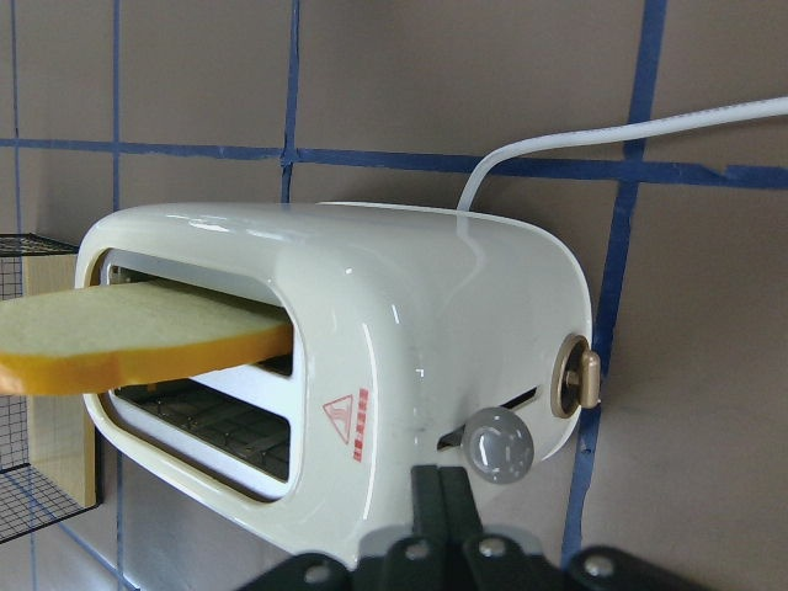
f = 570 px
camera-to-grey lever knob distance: 18 centimeters.
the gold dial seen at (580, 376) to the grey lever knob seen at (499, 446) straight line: 10 centimeters.
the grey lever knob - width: 2 centimeters.
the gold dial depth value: 26 centimeters.
